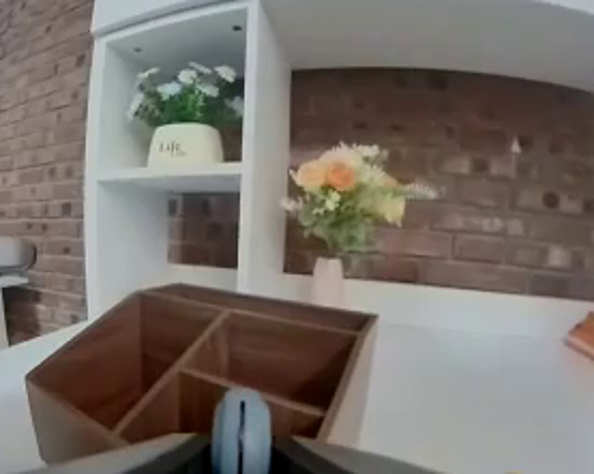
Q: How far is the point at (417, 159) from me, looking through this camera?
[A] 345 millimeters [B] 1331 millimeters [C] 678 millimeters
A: [C] 678 millimeters
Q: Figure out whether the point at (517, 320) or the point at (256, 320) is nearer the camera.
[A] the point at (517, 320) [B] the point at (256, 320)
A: [B] the point at (256, 320)
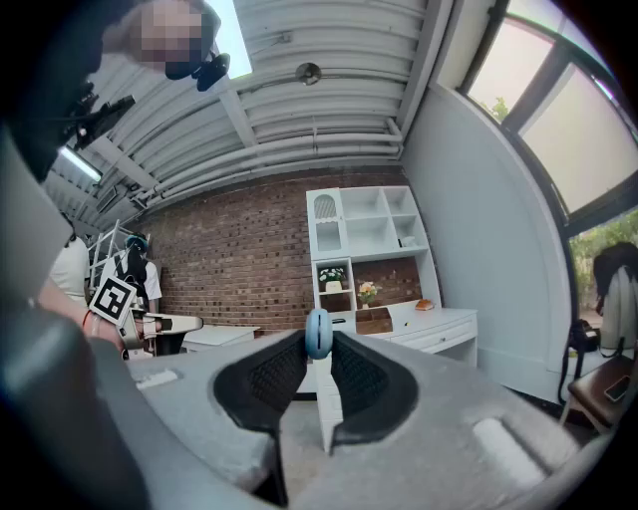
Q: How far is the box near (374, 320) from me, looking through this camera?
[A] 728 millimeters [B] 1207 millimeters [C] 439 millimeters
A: [A] 728 millimeters
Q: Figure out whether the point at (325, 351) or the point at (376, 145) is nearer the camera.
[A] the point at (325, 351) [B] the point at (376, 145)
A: [A] the point at (325, 351)
